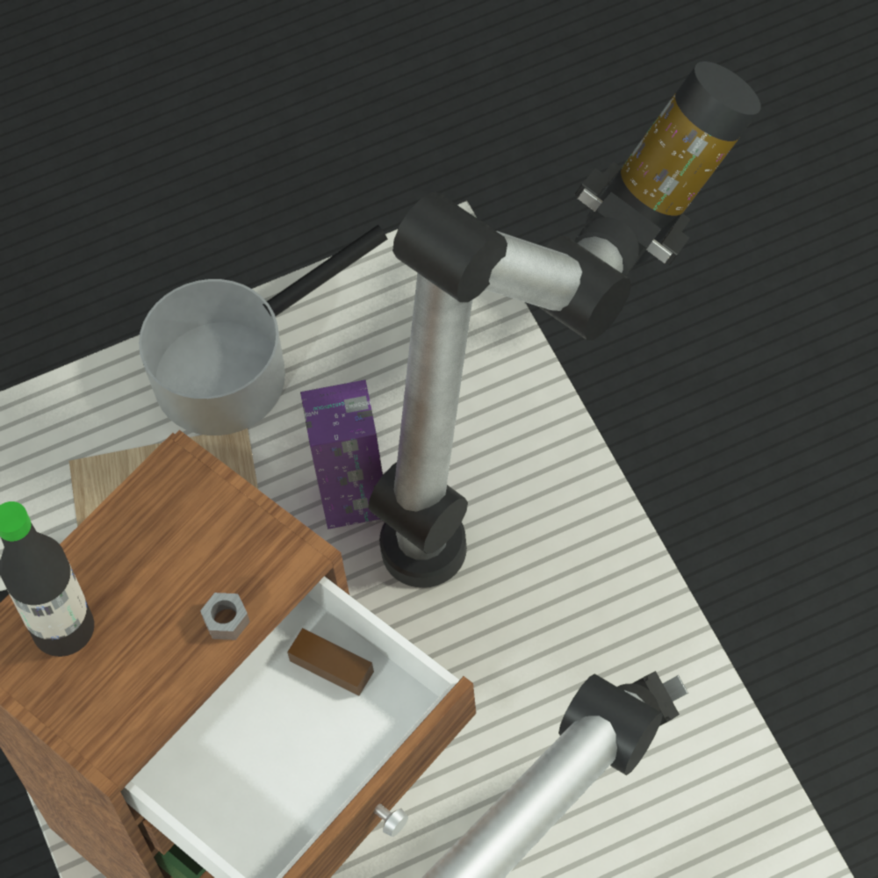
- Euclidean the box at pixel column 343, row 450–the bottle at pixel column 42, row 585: 0.6 m
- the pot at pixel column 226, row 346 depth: 2.8 m
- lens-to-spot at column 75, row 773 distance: 2.1 m
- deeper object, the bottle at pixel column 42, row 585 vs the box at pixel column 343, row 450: the box
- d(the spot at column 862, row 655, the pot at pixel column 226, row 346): 1.2 m
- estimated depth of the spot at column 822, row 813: 3.4 m
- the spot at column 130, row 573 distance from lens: 2.2 m
